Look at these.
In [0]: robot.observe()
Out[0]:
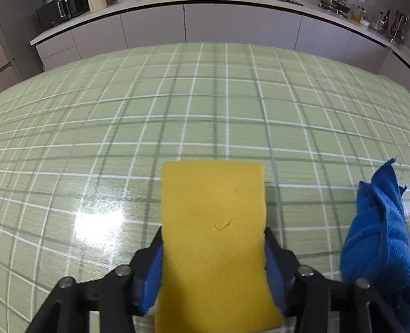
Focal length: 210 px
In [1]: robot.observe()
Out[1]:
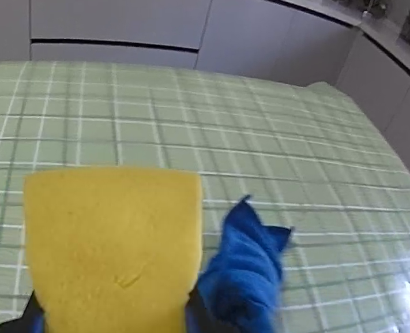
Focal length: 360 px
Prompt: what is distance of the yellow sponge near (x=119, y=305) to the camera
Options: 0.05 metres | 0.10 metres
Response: 0.10 metres

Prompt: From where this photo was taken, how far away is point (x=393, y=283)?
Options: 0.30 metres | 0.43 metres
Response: 0.30 metres

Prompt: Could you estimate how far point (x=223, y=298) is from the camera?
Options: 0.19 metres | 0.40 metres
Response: 0.19 metres

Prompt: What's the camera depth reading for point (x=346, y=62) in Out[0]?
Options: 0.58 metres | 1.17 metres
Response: 1.17 metres

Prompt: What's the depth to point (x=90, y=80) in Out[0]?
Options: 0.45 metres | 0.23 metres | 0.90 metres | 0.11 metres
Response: 0.23 metres

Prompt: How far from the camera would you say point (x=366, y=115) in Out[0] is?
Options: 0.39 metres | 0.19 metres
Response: 0.19 metres

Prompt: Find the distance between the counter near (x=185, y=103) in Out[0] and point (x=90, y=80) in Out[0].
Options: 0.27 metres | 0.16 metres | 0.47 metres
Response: 0.16 metres

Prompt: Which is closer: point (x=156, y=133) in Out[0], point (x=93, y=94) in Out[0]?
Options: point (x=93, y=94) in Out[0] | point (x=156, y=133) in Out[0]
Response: point (x=156, y=133) in Out[0]

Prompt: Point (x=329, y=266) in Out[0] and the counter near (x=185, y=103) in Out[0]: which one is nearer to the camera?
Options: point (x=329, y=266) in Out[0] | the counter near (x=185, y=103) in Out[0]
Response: point (x=329, y=266) in Out[0]

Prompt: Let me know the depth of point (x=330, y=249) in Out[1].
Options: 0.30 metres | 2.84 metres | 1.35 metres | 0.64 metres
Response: 0.30 metres

